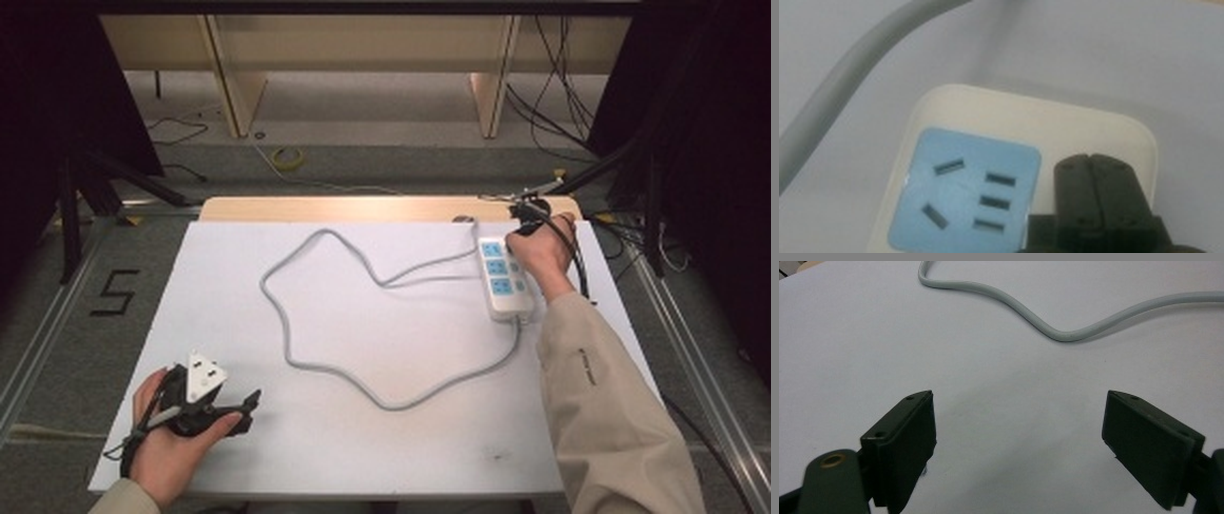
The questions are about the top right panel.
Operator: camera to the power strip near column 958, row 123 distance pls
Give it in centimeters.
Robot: 12.5 cm
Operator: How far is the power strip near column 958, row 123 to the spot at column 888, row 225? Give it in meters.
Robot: 0.033 m
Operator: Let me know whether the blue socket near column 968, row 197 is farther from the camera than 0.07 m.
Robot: Yes
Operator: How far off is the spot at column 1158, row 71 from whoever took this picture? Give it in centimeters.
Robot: 15.6 cm
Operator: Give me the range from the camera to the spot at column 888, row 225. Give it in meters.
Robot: 0.116 m
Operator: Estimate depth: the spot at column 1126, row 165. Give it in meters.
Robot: 0.100 m
